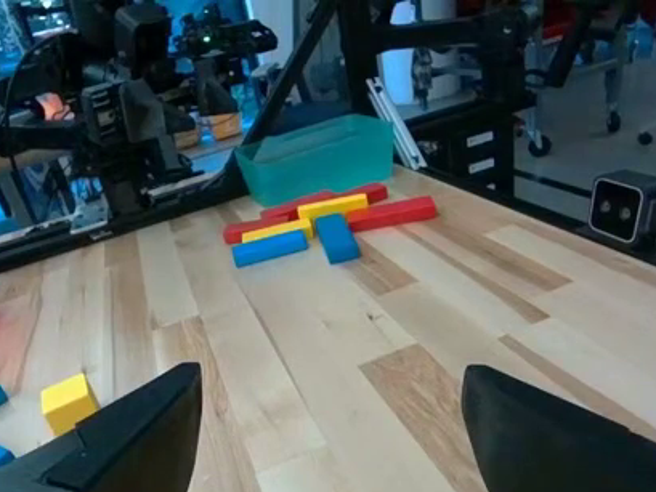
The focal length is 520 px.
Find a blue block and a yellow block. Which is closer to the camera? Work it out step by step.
Blue block: pixel (265, 249), depth ≈ 45.0 cm
Yellow block: pixel (68, 399), depth ≈ 31.5 cm
Compare the depths: 31.5 < 45.0
Answer: yellow block
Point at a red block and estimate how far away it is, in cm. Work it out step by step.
Pixel: (417, 209)
Edge pixels: (349, 221), (435, 205)
Size in pixels = √((435 − 349)² + (221 − 205)²) = 87 px
Real size ≈ 7.5 cm
Distance = focal length × real size ÷ size in pixels = 520 × 7.5 ÷ 87 = 44.8 cm
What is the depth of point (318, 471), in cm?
25.6
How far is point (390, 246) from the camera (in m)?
0.421
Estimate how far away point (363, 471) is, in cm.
25.1
